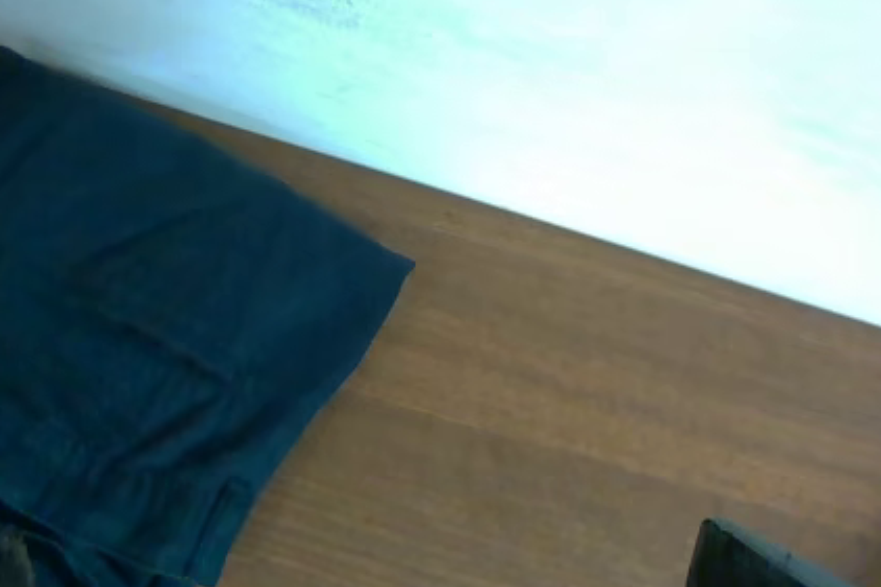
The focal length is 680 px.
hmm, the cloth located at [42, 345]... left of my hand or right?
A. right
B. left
B

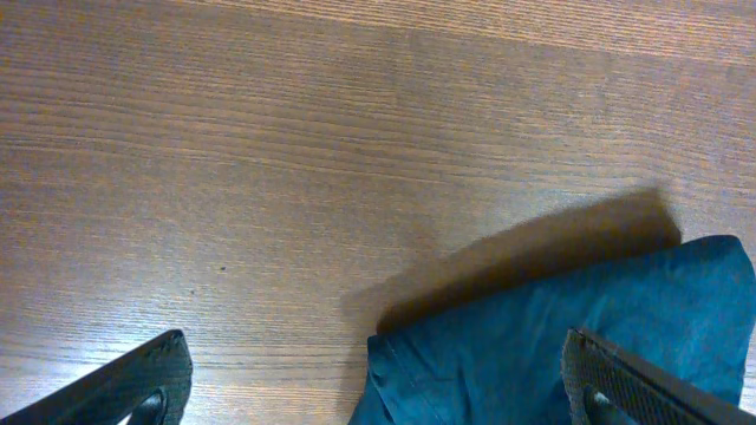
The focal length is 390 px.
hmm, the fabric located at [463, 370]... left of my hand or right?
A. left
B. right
B

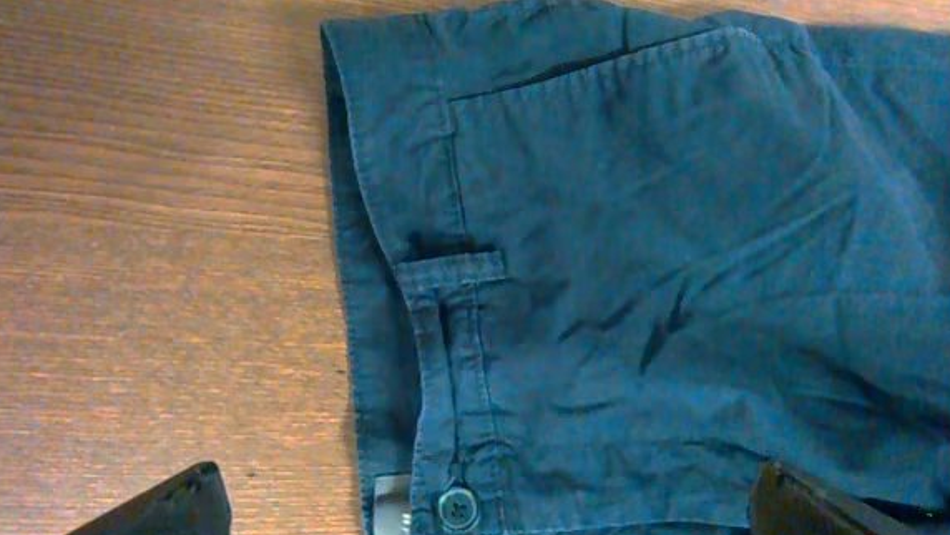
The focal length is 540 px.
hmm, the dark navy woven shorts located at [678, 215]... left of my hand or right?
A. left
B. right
B

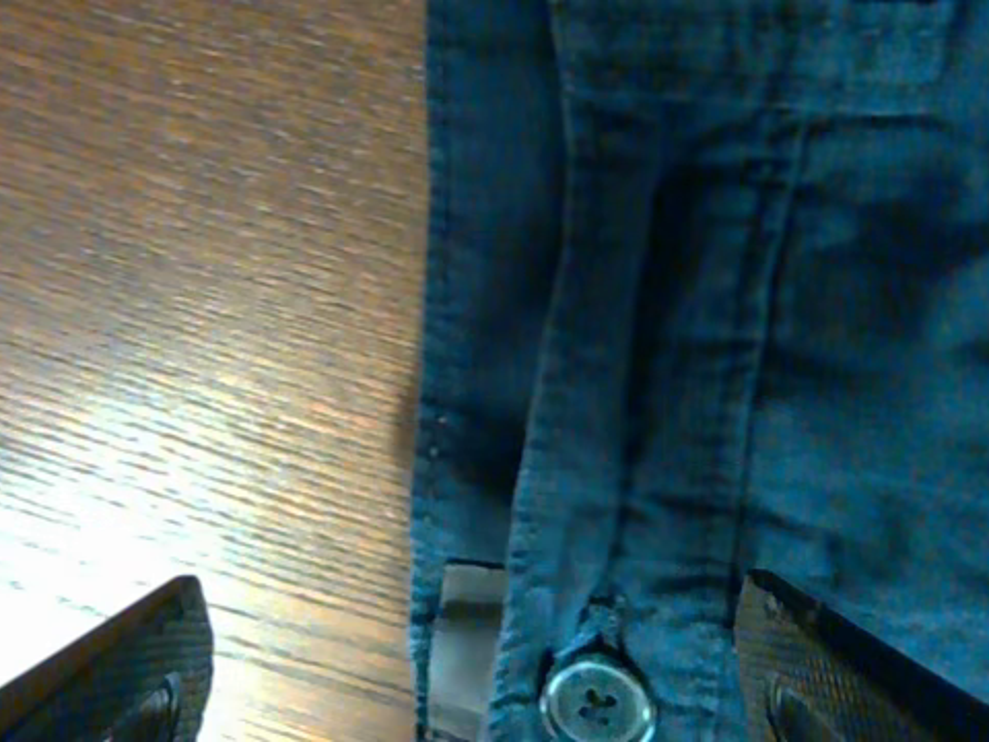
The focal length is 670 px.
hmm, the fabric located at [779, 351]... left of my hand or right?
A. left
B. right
B

